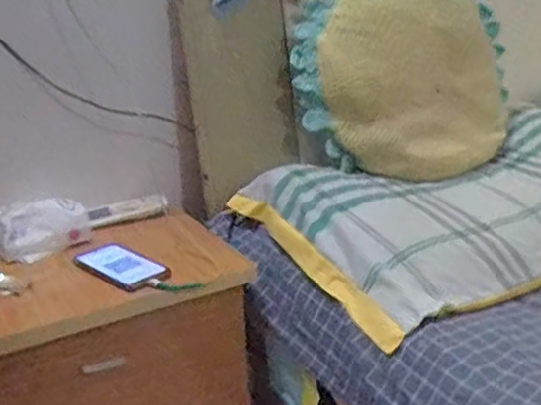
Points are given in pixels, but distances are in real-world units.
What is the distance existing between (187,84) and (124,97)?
320mm

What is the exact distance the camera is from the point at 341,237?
0.925m

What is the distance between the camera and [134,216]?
109.0 cm

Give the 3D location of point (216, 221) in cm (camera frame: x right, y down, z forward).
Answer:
(-8.6, 3.0, 105.3)

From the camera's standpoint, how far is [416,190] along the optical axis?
104.8 centimetres

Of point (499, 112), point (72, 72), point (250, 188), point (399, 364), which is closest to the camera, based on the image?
point (399, 364)

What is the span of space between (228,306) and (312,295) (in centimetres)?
11.4

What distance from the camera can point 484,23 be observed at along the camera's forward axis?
1.384 meters

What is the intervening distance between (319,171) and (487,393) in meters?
0.488

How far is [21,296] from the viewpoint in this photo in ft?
2.840

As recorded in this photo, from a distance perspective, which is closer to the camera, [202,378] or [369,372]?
[369,372]

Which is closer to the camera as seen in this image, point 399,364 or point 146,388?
point 399,364

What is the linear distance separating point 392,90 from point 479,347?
0.528 meters

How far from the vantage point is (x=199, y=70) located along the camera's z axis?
125.8 centimetres

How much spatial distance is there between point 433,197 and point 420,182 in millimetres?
49

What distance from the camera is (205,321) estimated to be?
897 mm

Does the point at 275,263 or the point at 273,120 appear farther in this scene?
the point at 273,120

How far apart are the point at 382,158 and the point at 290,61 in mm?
266

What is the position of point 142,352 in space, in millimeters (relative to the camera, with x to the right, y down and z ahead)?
(-167, 197, 875)

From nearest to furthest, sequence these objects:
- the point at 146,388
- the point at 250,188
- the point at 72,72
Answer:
the point at 146,388 → the point at 250,188 → the point at 72,72

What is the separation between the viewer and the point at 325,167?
3.643 feet

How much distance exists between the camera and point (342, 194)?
3.320ft

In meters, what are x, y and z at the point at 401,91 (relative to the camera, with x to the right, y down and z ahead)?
(0.228, -0.195, 1.165)
